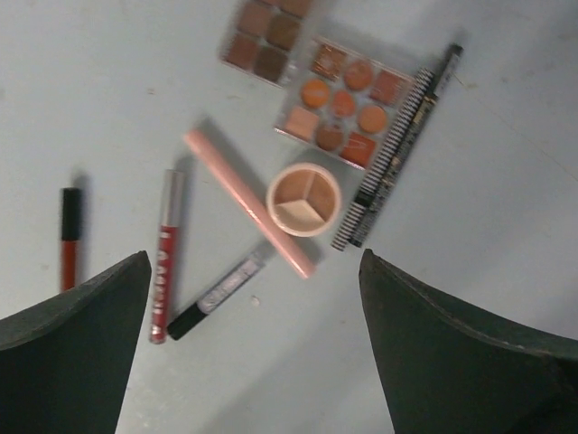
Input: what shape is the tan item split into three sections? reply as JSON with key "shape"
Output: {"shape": "round"}
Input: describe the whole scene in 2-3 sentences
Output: A camera looks down at a pale grey-white surface with makeup-like items on it. Palettes of brown and orange shades sit near the top, with a round tan item below them and slim pink, red, black and silver sticks around it. Two black gripper fingers reach in from the lower left and lower right.
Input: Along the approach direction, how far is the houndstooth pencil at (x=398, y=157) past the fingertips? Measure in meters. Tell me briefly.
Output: 0.110 m forward.
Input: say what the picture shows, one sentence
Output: Several stick-shaped items and makeup-style palettes are spread out on a pale surface, with two dark gripper fingers at the bottom.
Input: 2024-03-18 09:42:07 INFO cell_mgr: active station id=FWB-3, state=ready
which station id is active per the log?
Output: FWB-3
